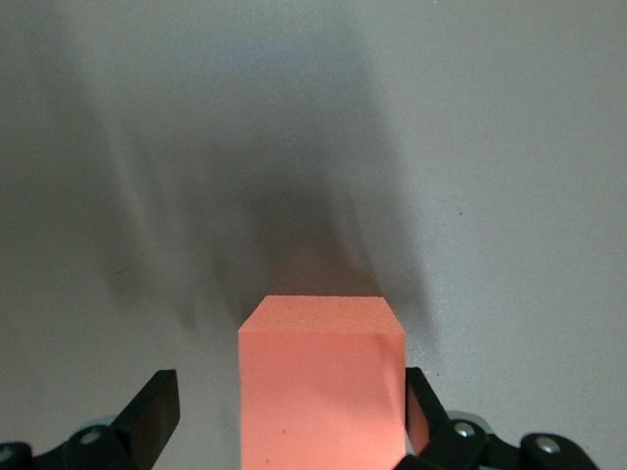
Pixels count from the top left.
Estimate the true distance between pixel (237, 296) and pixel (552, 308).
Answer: 15.5 centimetres
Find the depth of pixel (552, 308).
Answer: 18.3 centimetres
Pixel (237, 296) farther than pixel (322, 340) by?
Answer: 5.8 centimetres
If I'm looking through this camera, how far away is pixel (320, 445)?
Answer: 13.2 centimetres
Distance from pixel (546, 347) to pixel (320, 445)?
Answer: 12.5 centimetres
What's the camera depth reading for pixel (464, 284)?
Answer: 18.5 centimetres
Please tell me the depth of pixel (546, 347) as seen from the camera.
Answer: 18.5 centimetres
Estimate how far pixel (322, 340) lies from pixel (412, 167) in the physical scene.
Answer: 9.7 centimetres
